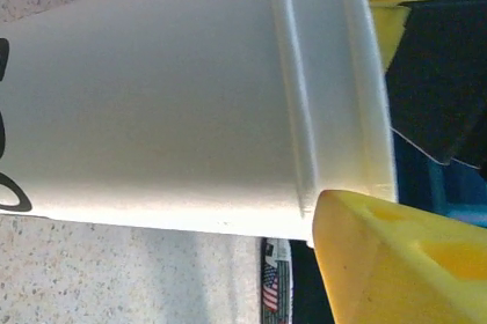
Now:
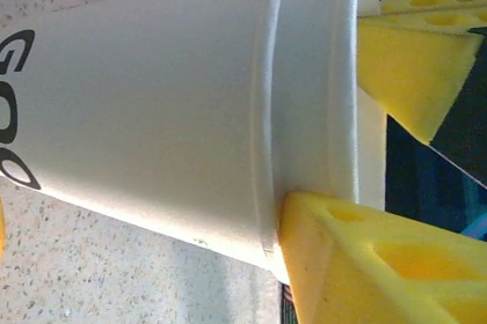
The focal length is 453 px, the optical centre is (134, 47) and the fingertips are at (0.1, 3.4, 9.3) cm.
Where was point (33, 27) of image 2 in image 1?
[4, 35]
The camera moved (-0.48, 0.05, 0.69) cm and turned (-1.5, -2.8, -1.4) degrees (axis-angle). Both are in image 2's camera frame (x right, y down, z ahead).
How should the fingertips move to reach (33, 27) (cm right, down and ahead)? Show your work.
Same point in image 1: (4, 35)
Lens distortion: small
Without the rotation = (4, 35) rotated by (1.5, 2.8, 1.4) degrees = (28, 20)
Parallax in y = 20 - 27 = -7 px, too small to triangulate
Depth by eye ≈ 15.1 cm
Right of the camera = (x - centre x) · depth / focal length = (33 - 134) · 15.1 / 453 = -3.4 cm
Down from the camera = (y - centre y) · depth / focal length = (27 - 47) · 15.1 / 453 = -0.7 cm
From the fingertips = (right, down, depth) - fingertips = (-3.4, -0.7, 15.1) - (0.1, 3.4, 9.3) = (-3.5, -4.1, 5.8) cm
Between the fingers? no
